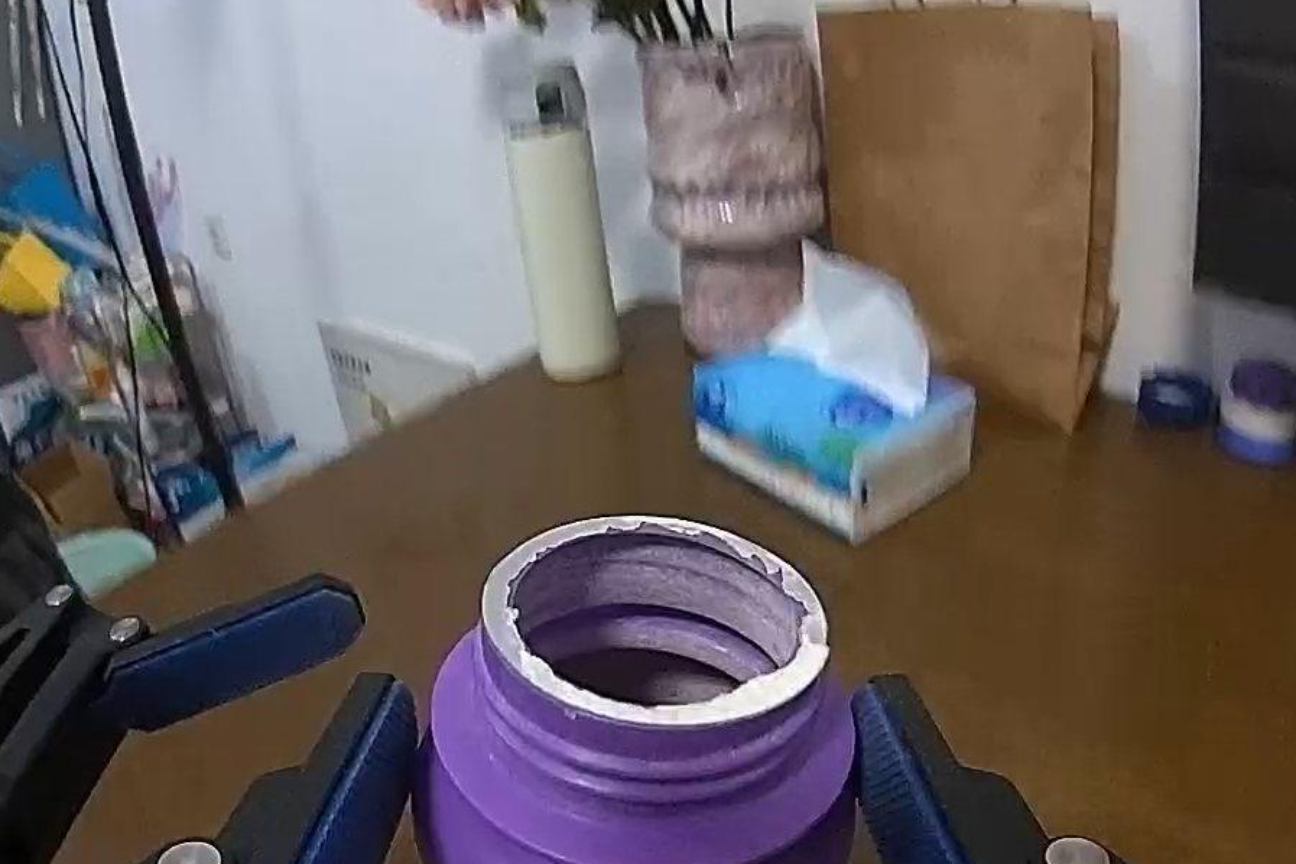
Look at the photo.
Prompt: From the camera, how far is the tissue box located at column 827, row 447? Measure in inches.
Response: about 17.5 inches

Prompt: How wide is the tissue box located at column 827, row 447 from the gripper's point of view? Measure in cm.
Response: about 7.7 centimeters

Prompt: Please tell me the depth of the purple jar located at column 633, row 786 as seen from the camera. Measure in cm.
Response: about 9.1 centimeters

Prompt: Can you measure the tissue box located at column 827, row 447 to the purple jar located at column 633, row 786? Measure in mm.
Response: about 369 millimeters

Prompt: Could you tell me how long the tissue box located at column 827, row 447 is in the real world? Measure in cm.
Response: about 16.1 centimeters

